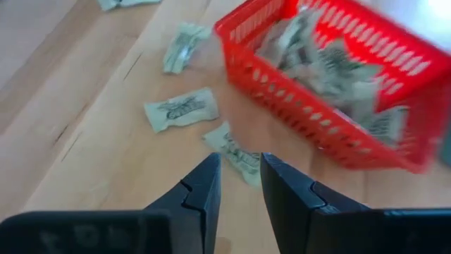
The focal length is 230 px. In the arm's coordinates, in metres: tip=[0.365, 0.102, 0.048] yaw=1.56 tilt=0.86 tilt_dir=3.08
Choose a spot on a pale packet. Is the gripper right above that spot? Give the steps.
Pale packet: at (190, 109)
Spot straight below the gripper: (234, 191)
Gap right in the image ~ -0.034 m
Gap up in the image ~ 0.060 m
Image right, in the arm's axes = (cos(yaw), sin(yaw)) = (cos(1.56), sin(1.56)) = (0.011, 1.000)
Image up, in the arm's axes = (-sin(yaw), cos(yaw)) = (-1.000, 0.011)
Move = gap right * image right + gap up * image up = -0.034 * (0.011, 1.000) + 0.060 * (-1.000, 0.011) = (-0.060, -0.033) m
New position = tip + move = (0.365, 0.102) + (-0.060, -0.033) = (0.305, 0.069) m
Length of the move = sqrt((-0.060)**2 + (-0.033)**2) = 0.068 m
Lined up (within 0.02 m)? 0.068 >= 0.02, so no
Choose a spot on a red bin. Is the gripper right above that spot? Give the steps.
Red bin: at (416, 75)
Spot straight below the gripper: (234, 191)
Gap right in the image ~ 0.145 m
Gap up in the image ~ 0.087 m
Image right, in the arm's axes = (cos(yaw), sin(yaw)) = (cos(1.56), sin(1.56)) = (0.011, 1.000)
Image up, in the arm's axes = (-sin(yaw), cos(yaw)) = (-1.000, 0.011)
Move = gap right * image right + gap up * image up = 0.145 * (0.011, 1.000) + 0.087 * (-1.000, 0.011) = (-0.085, 0.146) m
New position = tip + move = (0.365, 0.102) + (-0.085, 0.146) = (0.280, 0.248) m
Length of the move = sqrt((-0.085)**2 + 0.146**2) = 0.169 m
Lined up (within 0.02 m)? 0.169 >= 0.02, so no
